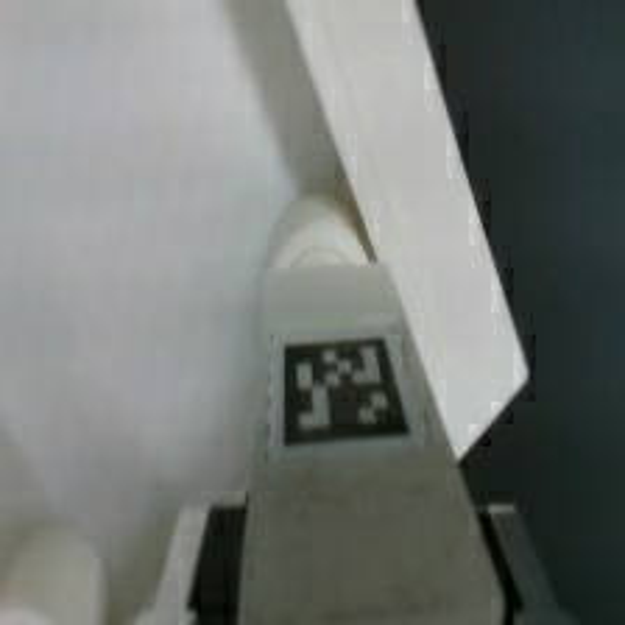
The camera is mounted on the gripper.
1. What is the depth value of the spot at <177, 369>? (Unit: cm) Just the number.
15.4
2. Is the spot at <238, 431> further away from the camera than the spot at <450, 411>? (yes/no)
Yes
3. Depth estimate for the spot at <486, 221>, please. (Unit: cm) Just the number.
15.5
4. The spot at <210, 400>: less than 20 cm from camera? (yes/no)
Yes
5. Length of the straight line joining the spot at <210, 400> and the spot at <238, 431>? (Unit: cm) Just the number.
1.2
